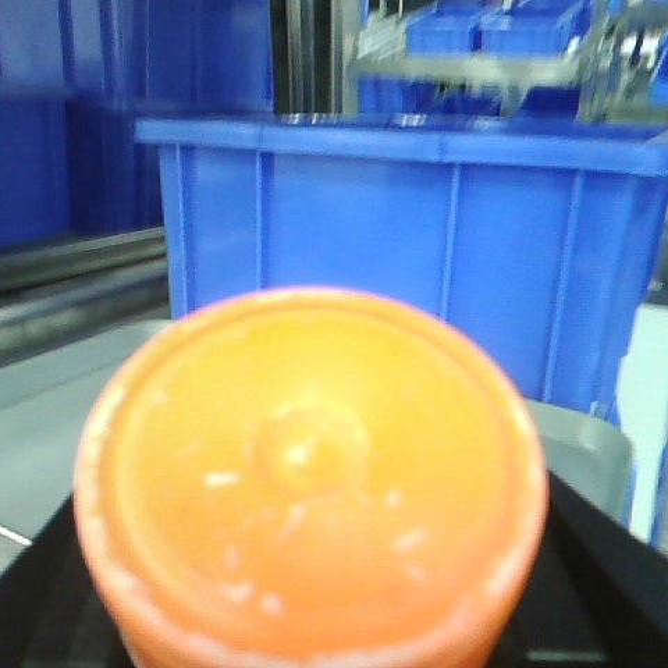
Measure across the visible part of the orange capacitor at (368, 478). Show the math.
Actual size ≈ 5.5 cm
Endpoints: (74, 478), (546, 478)
Size in pixels = 546 - 74 = 472 px
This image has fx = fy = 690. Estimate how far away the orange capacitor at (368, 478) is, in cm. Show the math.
Distance from the camera = focal length × actual size / size in pixels = 690 × 5.5 / 472 = 8.0 cm
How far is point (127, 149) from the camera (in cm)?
83.5
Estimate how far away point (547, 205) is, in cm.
37.8
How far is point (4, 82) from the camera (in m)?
0.779
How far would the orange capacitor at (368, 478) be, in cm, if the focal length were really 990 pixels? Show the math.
Distance from the camera = focal length × actual size / size in pixels = 990 × 5.5 / 472 = 11.5 cm
